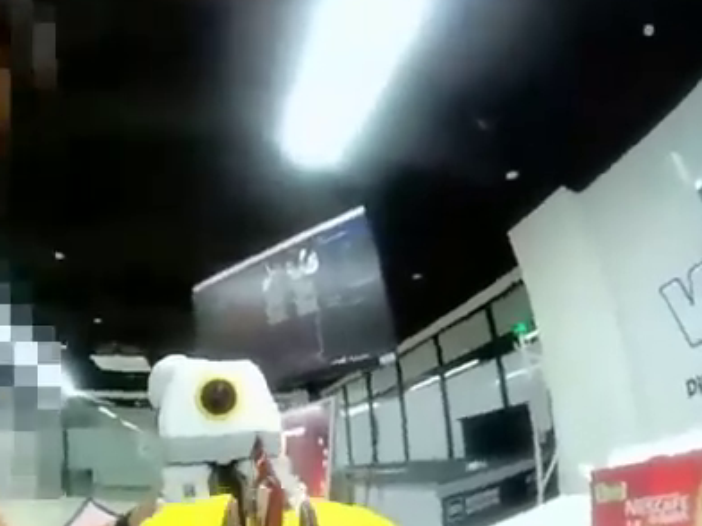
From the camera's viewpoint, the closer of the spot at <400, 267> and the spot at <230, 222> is the spot at <230, 222>.
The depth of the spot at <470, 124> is 2.1 metres.
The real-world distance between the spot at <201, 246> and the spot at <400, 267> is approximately 1.7 metres.
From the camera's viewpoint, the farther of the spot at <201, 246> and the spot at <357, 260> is the spot at <201, 246>.
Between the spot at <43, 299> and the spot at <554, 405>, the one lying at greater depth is the spot at <43, 299>.
